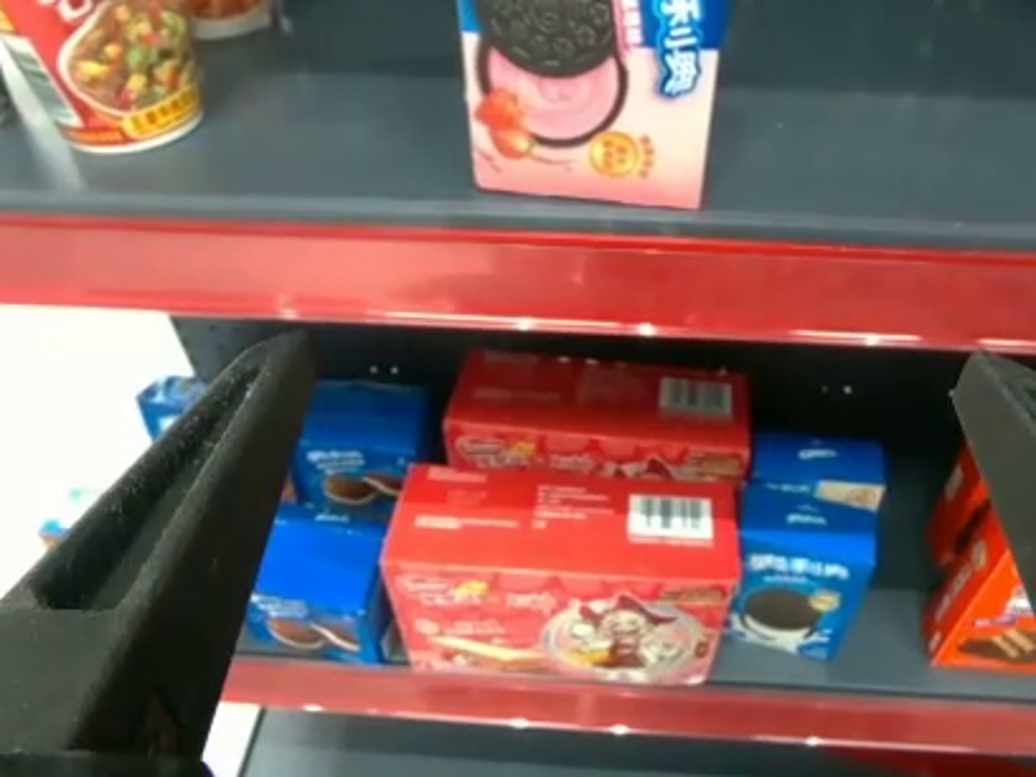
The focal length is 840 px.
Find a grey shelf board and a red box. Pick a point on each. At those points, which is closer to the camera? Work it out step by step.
Grey shelf board: pixel (950, 112), depth ≈ 41.0 cm
Red box: pixel (559, 575), depth ≈ 55.7 cm
Comparison: 41.0 < 55.7
Closer: grey shelf board
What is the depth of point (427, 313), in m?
0.364
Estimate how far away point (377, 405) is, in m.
0.701
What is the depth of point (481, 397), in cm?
65.1
